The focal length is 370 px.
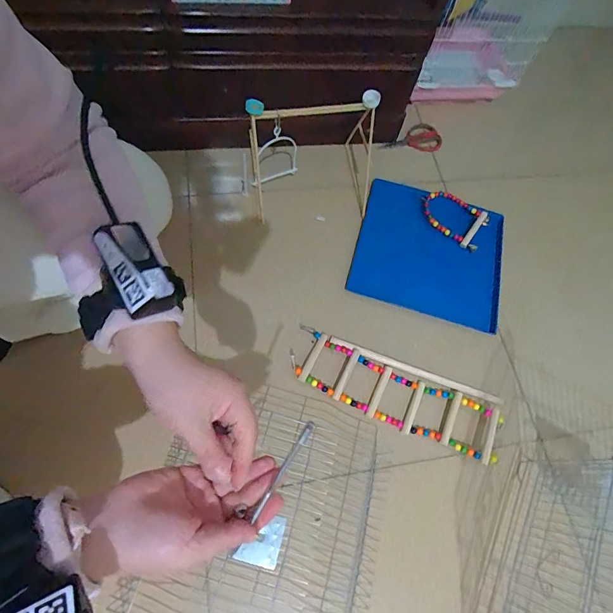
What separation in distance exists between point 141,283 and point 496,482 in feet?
2.171

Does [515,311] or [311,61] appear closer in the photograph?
[311,61]

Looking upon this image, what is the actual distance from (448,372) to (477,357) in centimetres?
7.0

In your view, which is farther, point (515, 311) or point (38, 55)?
point (515, 311)

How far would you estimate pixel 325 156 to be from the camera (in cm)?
87.8

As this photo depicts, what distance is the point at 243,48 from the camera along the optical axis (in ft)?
2.103

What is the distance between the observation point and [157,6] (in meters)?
0.596

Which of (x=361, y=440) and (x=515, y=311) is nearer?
(x=361, y=440)

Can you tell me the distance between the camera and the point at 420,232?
859mm

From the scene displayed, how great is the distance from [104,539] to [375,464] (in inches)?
18.52

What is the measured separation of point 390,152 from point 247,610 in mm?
932

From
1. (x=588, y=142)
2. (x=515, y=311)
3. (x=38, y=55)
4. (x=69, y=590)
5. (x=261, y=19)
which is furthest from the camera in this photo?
(x=515, y=311)

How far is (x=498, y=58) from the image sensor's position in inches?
36.09

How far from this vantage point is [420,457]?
646mm

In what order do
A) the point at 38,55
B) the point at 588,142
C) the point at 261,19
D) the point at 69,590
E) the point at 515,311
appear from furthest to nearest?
1. the point at 515,311
2. the point at 588,142
3. the point at 261,19
4. the point at 38,55
5. the point at 69,590

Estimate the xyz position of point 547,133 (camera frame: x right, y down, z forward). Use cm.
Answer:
(68.7, -49.2, 106.5)

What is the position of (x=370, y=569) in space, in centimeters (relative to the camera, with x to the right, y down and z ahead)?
(11.0, 44.9, 63.8)

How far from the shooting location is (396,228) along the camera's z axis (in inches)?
35.18

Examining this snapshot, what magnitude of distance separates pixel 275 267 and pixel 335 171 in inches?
11.31

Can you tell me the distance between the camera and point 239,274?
2.453 feet

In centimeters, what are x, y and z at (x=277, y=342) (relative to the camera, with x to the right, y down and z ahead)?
(-5.3, 6.7, 69.0)

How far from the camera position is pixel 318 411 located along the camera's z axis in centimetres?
65.4

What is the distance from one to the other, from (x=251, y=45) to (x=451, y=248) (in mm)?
561
